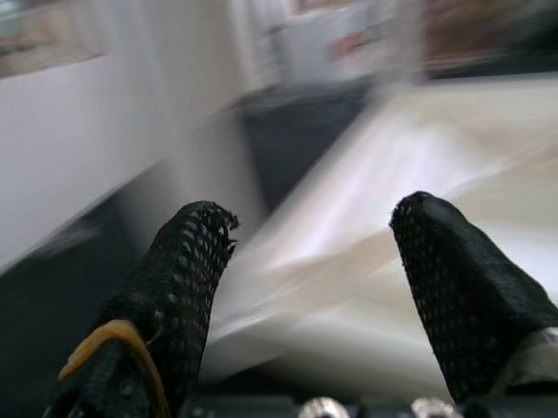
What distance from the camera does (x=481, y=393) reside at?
0.201ft

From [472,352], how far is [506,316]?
0.035 ft

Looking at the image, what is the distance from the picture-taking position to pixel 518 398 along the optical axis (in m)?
0.051

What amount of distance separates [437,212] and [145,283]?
0.064m

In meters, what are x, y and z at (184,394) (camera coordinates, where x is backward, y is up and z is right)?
(-0.064, -0.035, -0.017)

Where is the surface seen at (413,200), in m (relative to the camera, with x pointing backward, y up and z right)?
(-0.089, 0.000, 0.035)

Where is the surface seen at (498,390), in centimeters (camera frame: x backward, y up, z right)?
(-5.8, -3.1, 3.7)

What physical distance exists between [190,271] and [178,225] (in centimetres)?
1.3

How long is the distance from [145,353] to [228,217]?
51mm

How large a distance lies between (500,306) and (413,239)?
0.097ft

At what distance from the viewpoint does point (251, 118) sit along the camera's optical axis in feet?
2.543

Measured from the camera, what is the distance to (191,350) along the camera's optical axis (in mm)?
67

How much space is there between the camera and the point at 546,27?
82.9 centimetres

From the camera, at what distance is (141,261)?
0.228 ft

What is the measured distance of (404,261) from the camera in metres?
0.091

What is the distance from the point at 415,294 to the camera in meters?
0.084

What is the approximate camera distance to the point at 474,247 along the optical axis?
68mm
